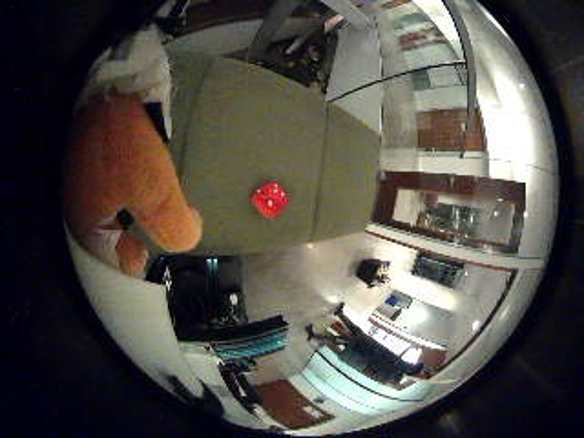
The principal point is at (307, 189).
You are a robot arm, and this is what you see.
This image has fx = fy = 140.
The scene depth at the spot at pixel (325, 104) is 624 millimeters.
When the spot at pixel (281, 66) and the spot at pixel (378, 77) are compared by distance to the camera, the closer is the spot at pixel (378, 77).
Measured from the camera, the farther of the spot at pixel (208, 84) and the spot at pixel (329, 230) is the spot at pixel (329, 230).
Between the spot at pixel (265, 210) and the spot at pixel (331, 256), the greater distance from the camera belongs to the spot at pixel (331, 256).
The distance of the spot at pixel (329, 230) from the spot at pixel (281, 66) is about 4573 millimeters.
